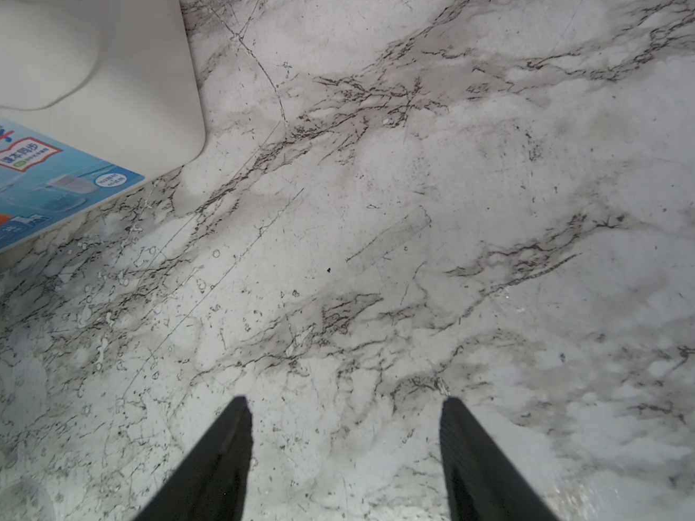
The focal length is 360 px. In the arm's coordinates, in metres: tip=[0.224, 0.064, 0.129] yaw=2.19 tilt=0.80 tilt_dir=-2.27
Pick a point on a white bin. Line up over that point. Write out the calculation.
White bin: at (28, 100)
Where the gripper would land: (394, 373)
Error right in the picture: about -0.151 m
Error up in the picture: about 0.119 m
Picture right, in the arm's axes = (cos(yaw), sin(yaw)) = (cos(2.19), sin(2.19)) = (-0.580, 0.814)
Picture up, in the arm's axes = (-sin(yaw), cos(yaw)) = (-0.814, -0.580)
Move = error right * picture right + error up * picture up = -0.151 * (-0.580, 0.814) + 0.119 * (-0.814, -0.580) = (-0.009, -0.192) m
New position = tip + move = (0.224, 0.064) + (-0.009, -0.192) = (0.215, -0.128) m
Distance to move = sqrt((-0.009)^2 + (-0.192)^2) = 0.192 m
Lined up to begin with (within 0.02 m)? 0.192 >= 0.02, so no
